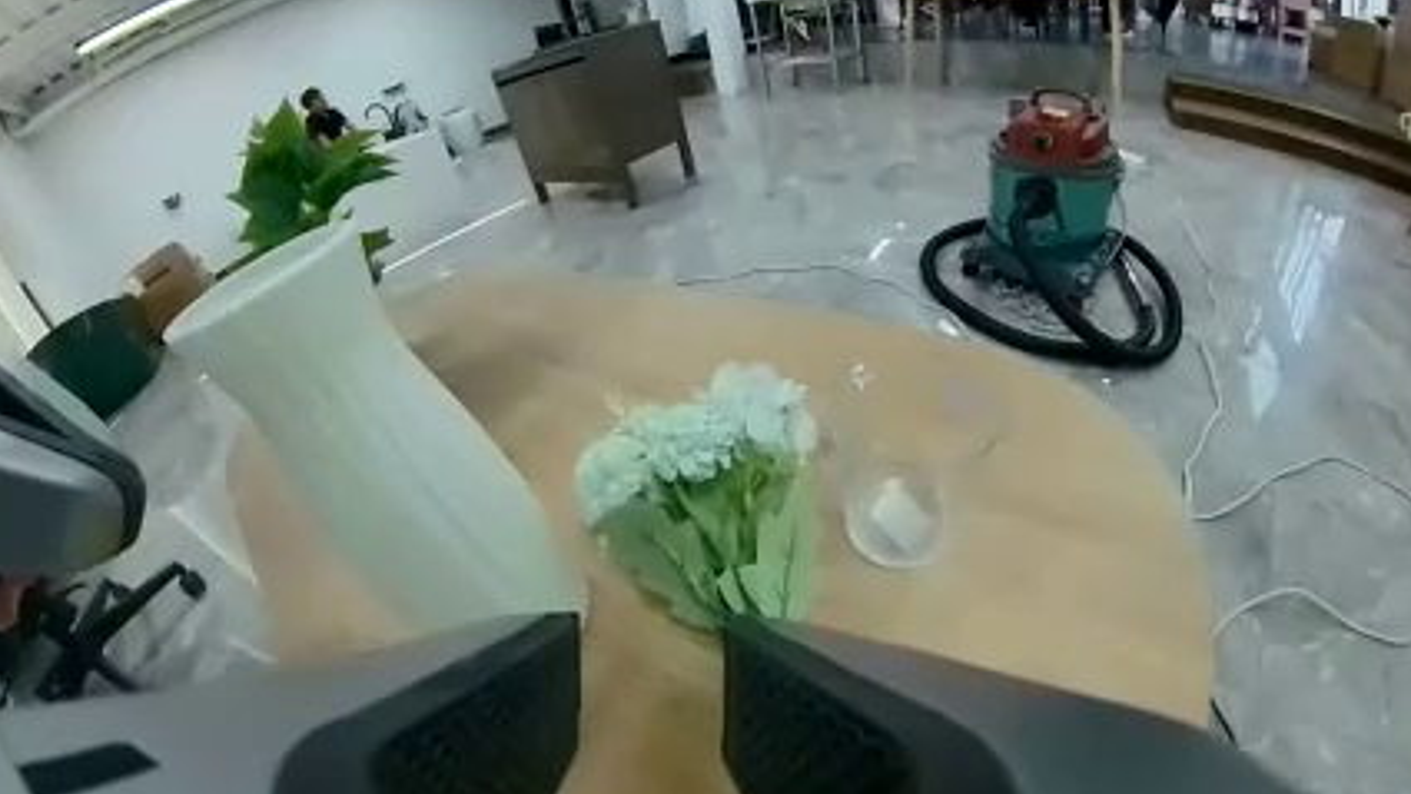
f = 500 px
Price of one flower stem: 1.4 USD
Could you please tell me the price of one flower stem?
1.4 USD
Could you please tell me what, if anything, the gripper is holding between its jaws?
Nothing; the jaws are open.
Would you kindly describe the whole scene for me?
An open gripper reaches over a round wooden table holding a tall white vase, some pale artificial-looking flowers and a clear glass-like object. Beyond the table, a red and green vacuum cleaner with a black hose sits on a shiny grey floor. A leafy plant, a dark cabinet-like piece of furniture and a person are visible further back on the left.
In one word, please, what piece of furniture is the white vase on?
Table
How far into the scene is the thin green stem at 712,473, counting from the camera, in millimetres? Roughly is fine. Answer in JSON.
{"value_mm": 229}
